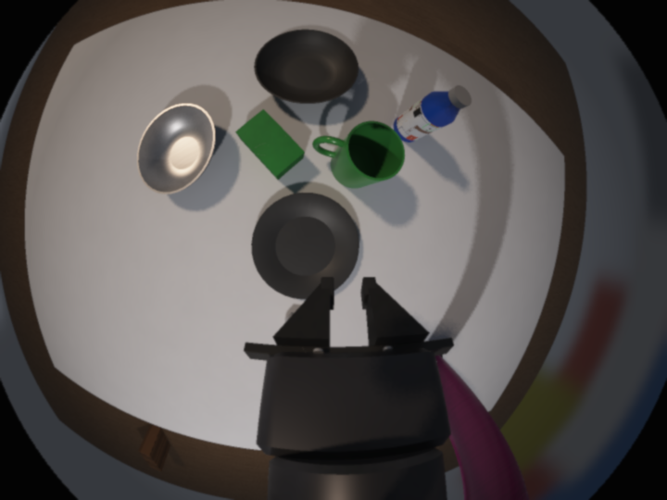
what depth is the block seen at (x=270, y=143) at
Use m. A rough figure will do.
The block seen at (x=270, y=143) sits about 0.28 m away.
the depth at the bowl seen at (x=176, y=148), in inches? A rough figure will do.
Its depth is about 11 in.
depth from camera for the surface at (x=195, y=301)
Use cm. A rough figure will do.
Maybe 33 cm.
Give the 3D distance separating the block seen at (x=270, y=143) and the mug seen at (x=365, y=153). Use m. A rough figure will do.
It comes to 0.15 m.
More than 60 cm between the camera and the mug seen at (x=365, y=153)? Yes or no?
no
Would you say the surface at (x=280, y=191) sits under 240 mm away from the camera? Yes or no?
no
